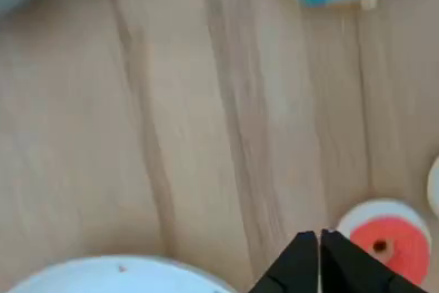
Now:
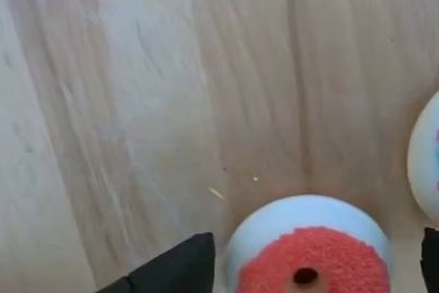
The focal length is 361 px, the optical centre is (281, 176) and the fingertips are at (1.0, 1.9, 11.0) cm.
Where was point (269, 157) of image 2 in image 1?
[349, 180]
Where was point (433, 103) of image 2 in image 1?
out of view
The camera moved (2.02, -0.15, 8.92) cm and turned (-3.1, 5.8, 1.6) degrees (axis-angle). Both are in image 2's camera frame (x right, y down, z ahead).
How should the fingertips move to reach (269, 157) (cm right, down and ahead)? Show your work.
Same point in image 1: (349, 180)
Lens distortion: small
With the camera's turn undone = (349, 180) rotated by (3.1, -5.8, -1.6) degrees = (312, 159)
Parallax in x = 312 - 269 = 43 px
Pixels from centre = 312 - 281 = 31 px
Depth = (focal length × move right - pixels from centre × move ahead) / parallax = (361 × 2.02 - 31 × 8.92) / 43 = (729.22 - 276.52) / 43 = 452.7 / 43 = 10.5 cm
Right of the camera = (x - centre x) × depth / focal length = (269 - 281) × 10.5 / 361 = -0.3 cm
Down from the camera = (y - centre y) × depth / focal length = (157 - 176) × 10.5 / 361 = -0.6 cm
From the fingertips = (right, down, depth) - fingertips = (-0.3, -0.6, 10.5) - (1.0, 1.9, 11.0) = (-1.3, -2.5, -0.5) cm
Would the fingertips close on that exact spot? no
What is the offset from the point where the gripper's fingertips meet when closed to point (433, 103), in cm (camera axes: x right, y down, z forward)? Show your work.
Same point in image 1: out of view, so can't triangulate
Estimated depth ≈ 9.2 cm
Right of the camera = (x - centre x) × depth / focal length = (433 - 281) × 9.2 / 361 = 3.9 cm
Down from the camera = (y - centre y) × depth / focal length = (103 - 176) × 9.2 / 361 = -1.9 cm
From the fingertips = (right, down, depth) - fingertips = (3.9, -1.9, 9.2) - (1.0, 1.9, 11.0) = (2.9, -3.8, -1.8) cm
Would the fingertips close on that exact spot? no
